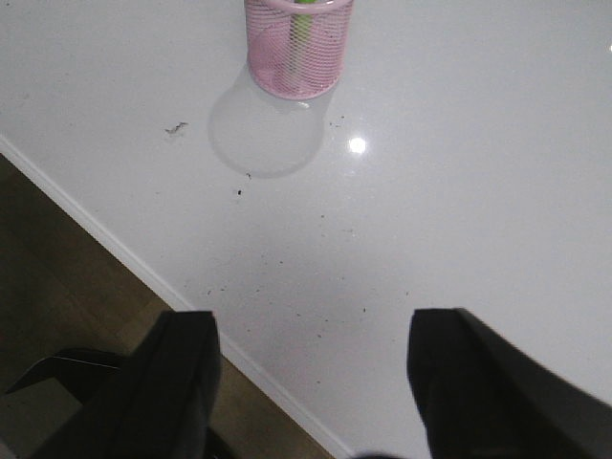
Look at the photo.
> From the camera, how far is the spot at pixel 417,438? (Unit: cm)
Looks like 30cm.
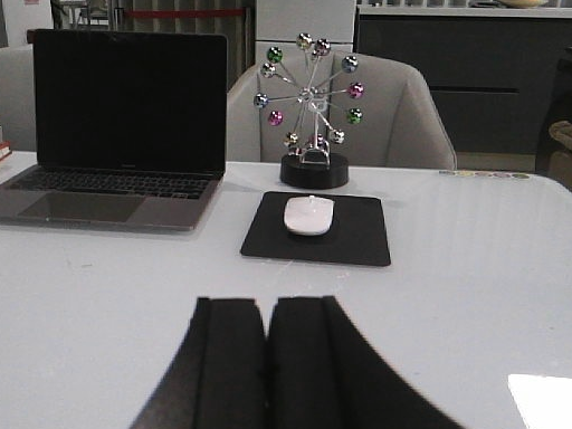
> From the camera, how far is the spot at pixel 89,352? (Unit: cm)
Looks like 44cm.
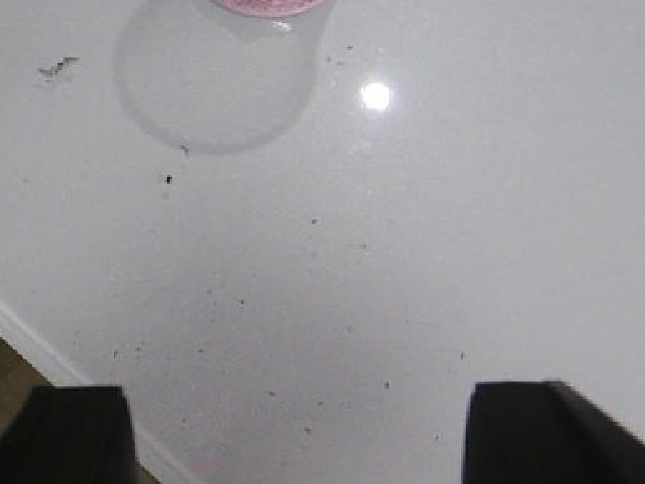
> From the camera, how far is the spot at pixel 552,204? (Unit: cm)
Looks like 37cm.
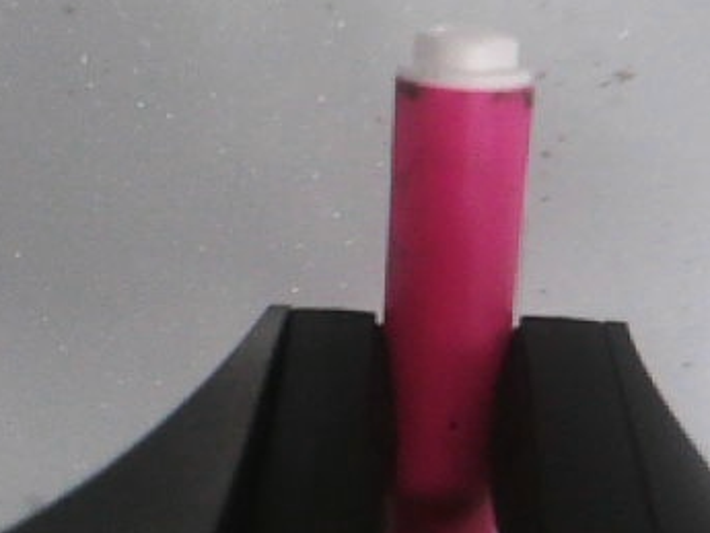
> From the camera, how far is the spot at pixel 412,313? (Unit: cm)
Looks like 11cm.
